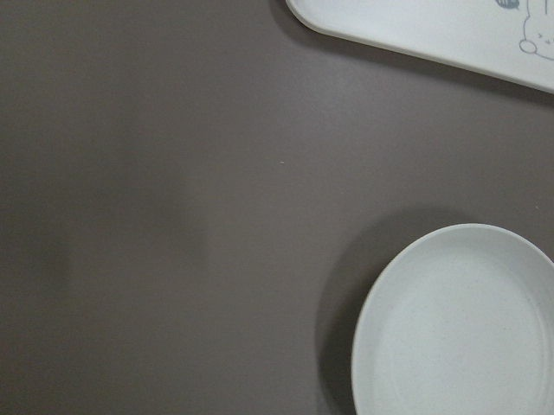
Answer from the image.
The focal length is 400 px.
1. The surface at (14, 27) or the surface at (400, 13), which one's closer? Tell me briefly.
The surface at (14, 27), it seems.
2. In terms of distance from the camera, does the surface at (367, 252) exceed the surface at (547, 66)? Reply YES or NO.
NO
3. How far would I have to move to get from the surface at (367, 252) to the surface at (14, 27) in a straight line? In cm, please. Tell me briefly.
roughly 27.5 centimeters
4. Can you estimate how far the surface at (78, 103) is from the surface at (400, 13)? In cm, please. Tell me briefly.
That's roughly 25.2 centimeters.
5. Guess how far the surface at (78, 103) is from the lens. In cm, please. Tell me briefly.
It's 25.3 centimeters away.
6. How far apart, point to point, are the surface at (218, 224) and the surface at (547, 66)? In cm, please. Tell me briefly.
That's roughly 32.8 centimeters.
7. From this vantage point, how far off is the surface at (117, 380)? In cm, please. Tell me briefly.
It's 24.2 centimeters away.
